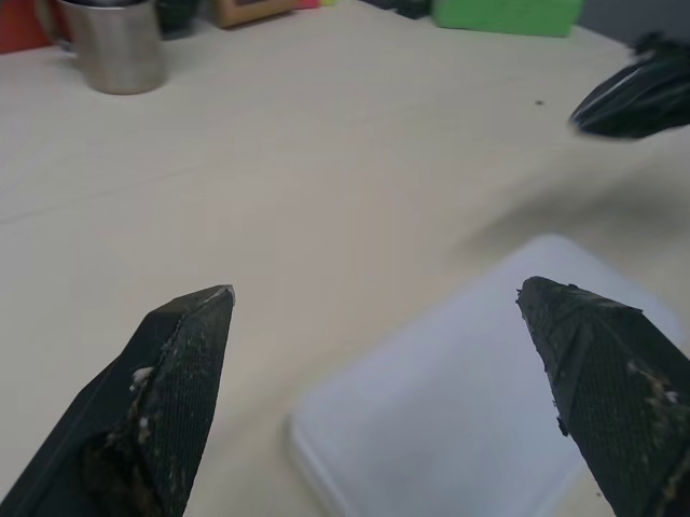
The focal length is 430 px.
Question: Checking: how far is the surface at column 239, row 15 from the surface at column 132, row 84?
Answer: 208 mm.

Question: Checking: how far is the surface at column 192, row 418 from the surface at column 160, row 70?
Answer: 390 mm.

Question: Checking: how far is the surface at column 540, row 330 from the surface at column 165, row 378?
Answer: 75 mm.

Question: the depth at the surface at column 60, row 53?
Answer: 408 mm.

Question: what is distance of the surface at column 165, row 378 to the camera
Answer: 65 mm.

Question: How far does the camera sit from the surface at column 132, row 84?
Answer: 367 mm.

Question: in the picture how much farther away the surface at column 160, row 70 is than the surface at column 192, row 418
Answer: 305 mm.

